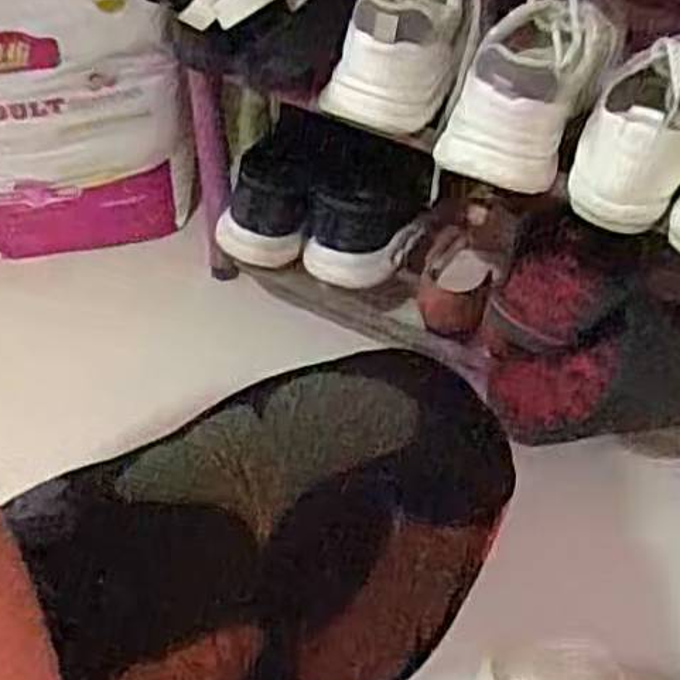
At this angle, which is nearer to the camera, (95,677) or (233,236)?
(95,677)

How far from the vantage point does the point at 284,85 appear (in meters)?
0.749

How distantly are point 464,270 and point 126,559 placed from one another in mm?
670

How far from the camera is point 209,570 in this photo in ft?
1.240

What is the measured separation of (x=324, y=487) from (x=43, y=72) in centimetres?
64.1

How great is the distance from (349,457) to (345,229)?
57.1 cm

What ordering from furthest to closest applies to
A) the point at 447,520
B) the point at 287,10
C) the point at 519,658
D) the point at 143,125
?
the point at 143,125 > the point at 519,658 > the point at 287,10 > the point at 447,520

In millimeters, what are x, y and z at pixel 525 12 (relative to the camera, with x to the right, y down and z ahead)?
(141, -251, 699)

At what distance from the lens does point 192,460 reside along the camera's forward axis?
0.400 meters

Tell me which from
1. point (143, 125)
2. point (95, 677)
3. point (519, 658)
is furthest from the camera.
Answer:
point (143, 125)

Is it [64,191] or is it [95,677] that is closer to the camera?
[95,677]

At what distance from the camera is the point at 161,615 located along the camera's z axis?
0.372 meters

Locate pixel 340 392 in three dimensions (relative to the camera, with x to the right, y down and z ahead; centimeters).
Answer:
(0.0, 2.3, 41.6)

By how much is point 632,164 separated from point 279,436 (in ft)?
1.228

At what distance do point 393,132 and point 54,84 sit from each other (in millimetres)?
369

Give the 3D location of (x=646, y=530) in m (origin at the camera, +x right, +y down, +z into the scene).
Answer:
(0.307, 0.191, 0.972)

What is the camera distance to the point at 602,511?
0.975m

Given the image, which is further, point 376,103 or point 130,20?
point 130,20

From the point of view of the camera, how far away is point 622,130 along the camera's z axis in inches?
24.95

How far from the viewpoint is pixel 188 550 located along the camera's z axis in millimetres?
380

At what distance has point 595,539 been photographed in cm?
97.8

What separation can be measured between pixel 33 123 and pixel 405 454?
68.0 centimetres

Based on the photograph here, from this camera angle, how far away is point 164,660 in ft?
1.205
